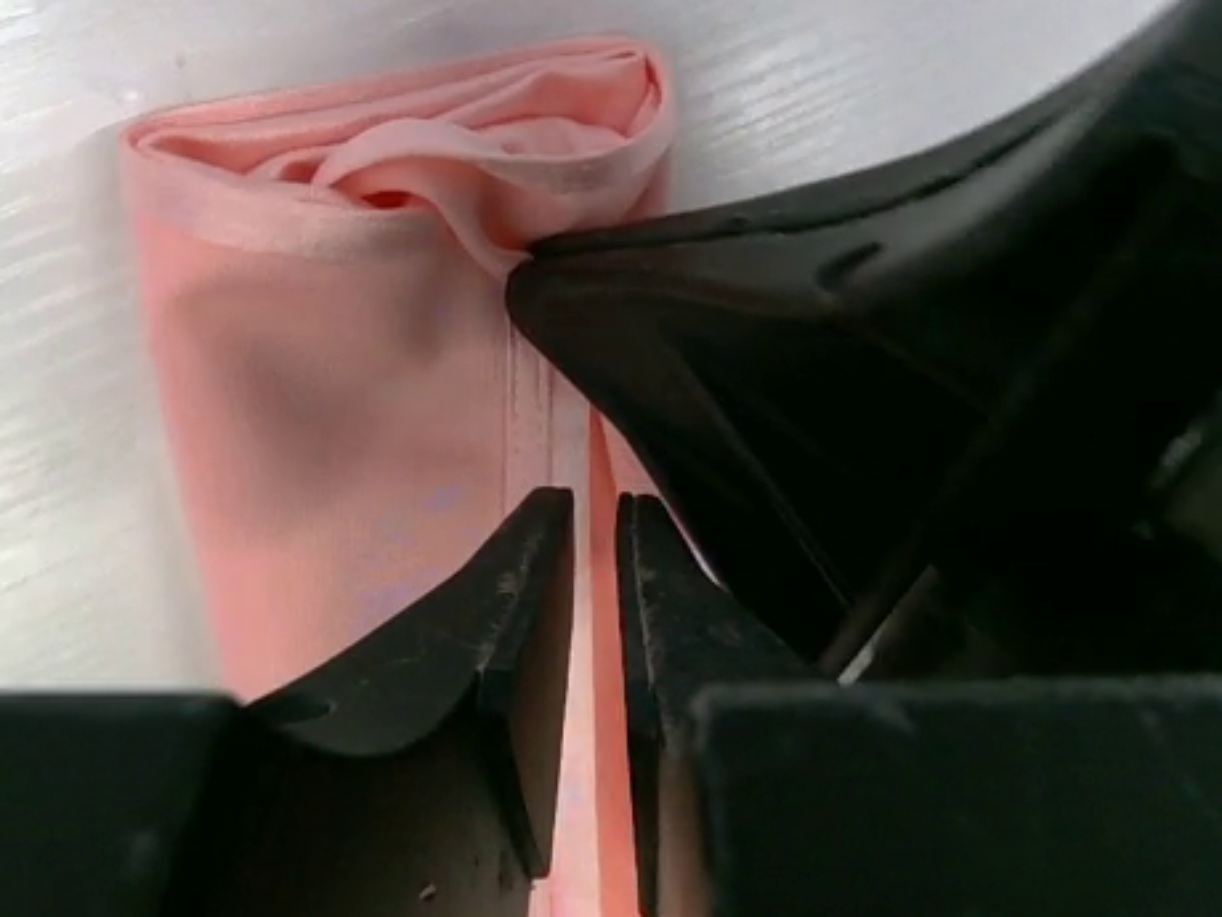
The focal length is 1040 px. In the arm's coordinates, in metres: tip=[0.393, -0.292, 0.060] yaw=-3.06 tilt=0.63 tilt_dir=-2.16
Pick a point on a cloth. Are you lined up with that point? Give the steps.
Cloth: at (357, 407)
Going straight down, the gripper lands at: (515, 414)
Offset right in the image: about -0.026 m
Offset up in the image: about 0.005 m
Image right, in the arm's axes = (cos(yaw), sin(yaw)) = (cos(-3.06), sin(-3.06)) = (-0.997, -0.082)
Image up, in the arm's axes = (-sin(yaw), cos(yaw)) = (0.082, -0.997)
Move = offset right * image right + offset up * image up = -0.026 * (-0.997, -0.082) + 0.005 * (0.082, -0.997) = (0.026, -0.003) m
Target = tip + move = (0.393, -0.292) + (0.026, -0.003) = (0.419, -0.295) m
Distance to move = sqrt(0.026^2 + (-0.003)^2) = 0.026 m
Lined up (within 0.02 m)? 0.026 >= 0.02, so no
